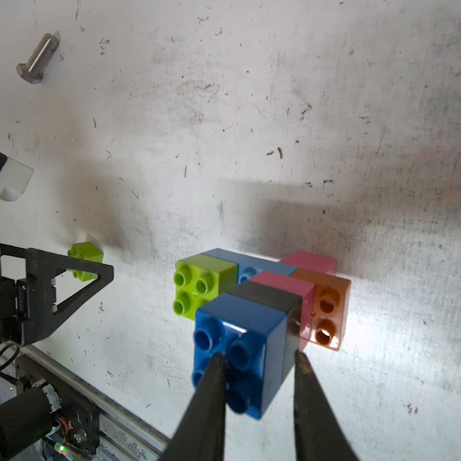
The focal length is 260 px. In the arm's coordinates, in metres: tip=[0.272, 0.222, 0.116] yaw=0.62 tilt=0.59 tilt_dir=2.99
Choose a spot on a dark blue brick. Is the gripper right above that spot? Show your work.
Dark blue brick: pixel (244, 325)
Going straight down, the gripper lands at: (262, 370)
Error right in the image ≈ -0.006 m
Error up in the image ≈ 0.015 m
Image right, in the arm's axes = (cos(yaw), sin(yaw)) = (cos(0.62), sin(0.62)) = (0.814, 0.581)
Image up, in the arm's axes = (-sin(yaw), cos(yaw)) = (-0.581, 0.814)
Move = error right × image right + error up × image up = -0.006 × (0.814, 0.581) + 0.015 × (-0.581, 0.814) = (-0.014, 0.009) m
New position = tip + move = (0.272, 0.222) + (-0.014, 0.009) = (0.258, 0.231) m
Length of the move = √((-0.014)² + 0.009²) = 0.017 m
Lined up (within 0.02 m)? 0.017 < 0.02, so yes
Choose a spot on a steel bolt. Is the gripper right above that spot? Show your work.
Steel bolt: pixel (38, 58)
Going straight down, the gripper lands at: (262, 370)
Error right in the image ≈ -0.360 m
Error up in the image ≈ 0.220 m
Image right, in the arm's axes = (cos(yaw), sin(yaw)) = (cos(0.62), sin(0.62)) = (0.814, 0.581)
Image up, in the arm's axes = (-sin(yaw), cos(yaw)) = (-0.581, 0.814)
Move = error right × image right + error up × image up = -0.360 × (0.814, 0.581) + 0.220 × (-0.581, 0.814) = (-0.421, -0.030) m
New position = tip + move = (0.272, 0.222) + (-0.421, -0.030) = (-0.149, 0.192) m
Length of the move = √((-0.421)² + (-0.030)²) = 0.422 m
Lined up (within 0.02 m)? 0.422 ≥ 0.02, so no
